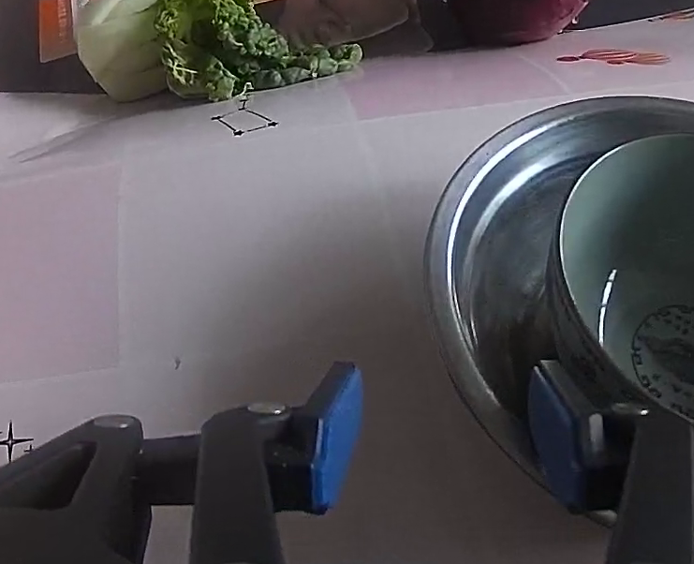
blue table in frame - NO.
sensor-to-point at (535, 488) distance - 19.8 centimetres.
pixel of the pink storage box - Not in frame.
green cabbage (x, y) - (177, 25)
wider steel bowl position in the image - (486, 222)
